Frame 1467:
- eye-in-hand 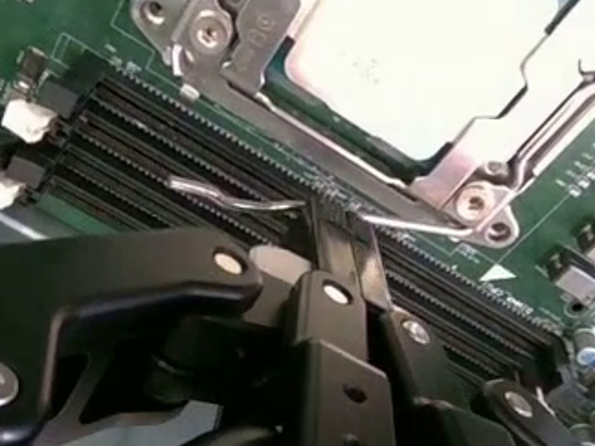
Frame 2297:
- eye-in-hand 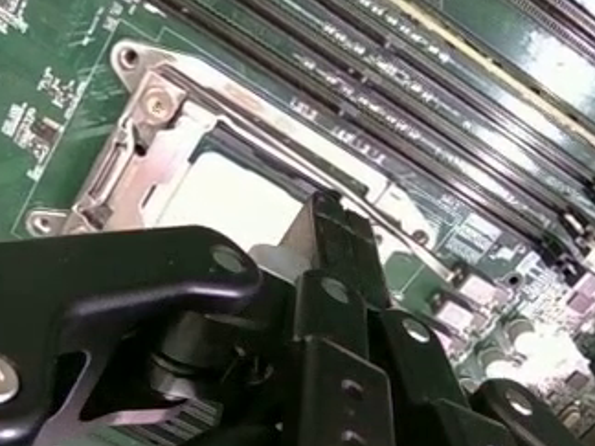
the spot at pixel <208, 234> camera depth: 11.9 centimetres.
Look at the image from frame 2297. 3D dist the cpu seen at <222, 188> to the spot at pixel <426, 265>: 6.4 centimetres.
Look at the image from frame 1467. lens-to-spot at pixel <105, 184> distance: 17.7 centimetres.
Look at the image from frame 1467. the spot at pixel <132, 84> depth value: 16.5 centimetres.
